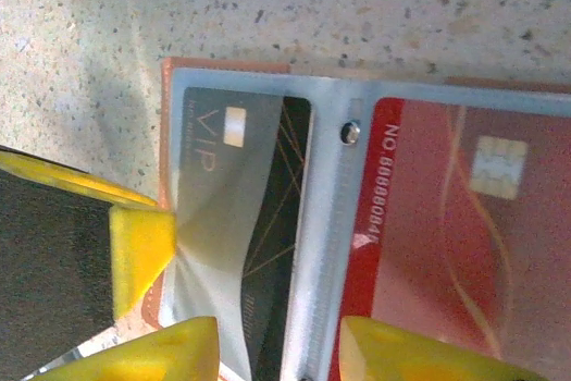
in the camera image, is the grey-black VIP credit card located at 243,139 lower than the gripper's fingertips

no

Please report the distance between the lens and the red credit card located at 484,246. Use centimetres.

8.8

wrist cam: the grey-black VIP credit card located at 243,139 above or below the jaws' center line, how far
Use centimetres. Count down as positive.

-2.6

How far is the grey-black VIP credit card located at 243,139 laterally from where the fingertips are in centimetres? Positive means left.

1.0

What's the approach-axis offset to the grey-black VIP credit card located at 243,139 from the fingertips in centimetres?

5.3

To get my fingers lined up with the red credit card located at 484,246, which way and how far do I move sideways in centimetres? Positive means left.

-4.3

